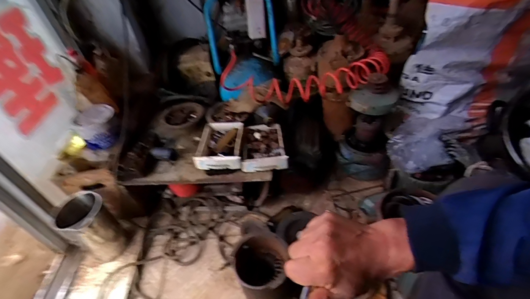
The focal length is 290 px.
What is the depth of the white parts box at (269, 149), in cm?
88.1
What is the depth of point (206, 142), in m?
0.85
